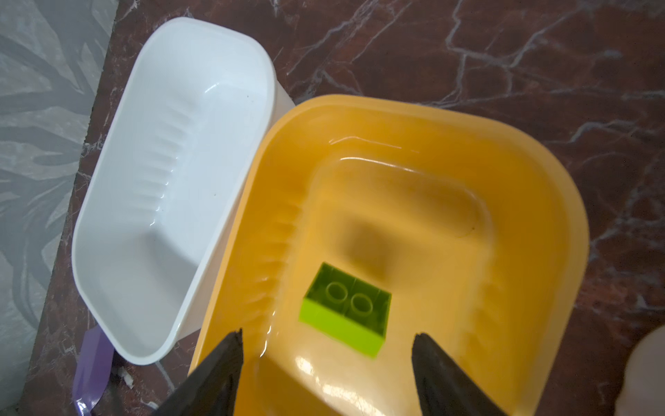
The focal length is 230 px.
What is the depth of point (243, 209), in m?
0.149
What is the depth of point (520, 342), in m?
0.100
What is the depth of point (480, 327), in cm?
13.7
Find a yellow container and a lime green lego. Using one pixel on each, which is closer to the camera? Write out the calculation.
Yellow container: pixel (426, 198), depth ≈ 16.5 cm
Lime green lego: pixel (345, 308), depth ≈ 12.7 cm
Depths: 12.7 < 16.5
Answer: lime green lego
